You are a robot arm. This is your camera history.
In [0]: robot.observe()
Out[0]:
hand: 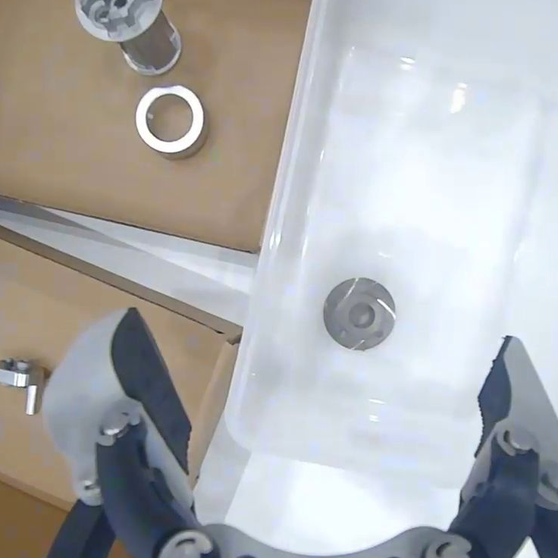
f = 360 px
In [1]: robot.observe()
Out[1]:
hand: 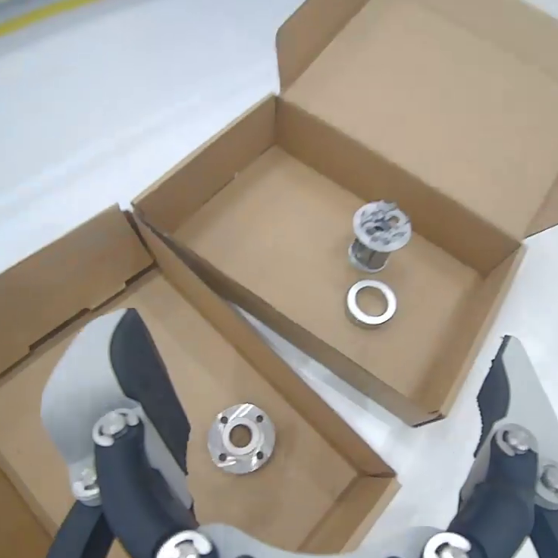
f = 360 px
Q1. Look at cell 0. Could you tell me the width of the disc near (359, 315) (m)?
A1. around 0.053 m

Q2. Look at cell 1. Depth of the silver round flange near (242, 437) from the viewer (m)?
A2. around 0.308 m

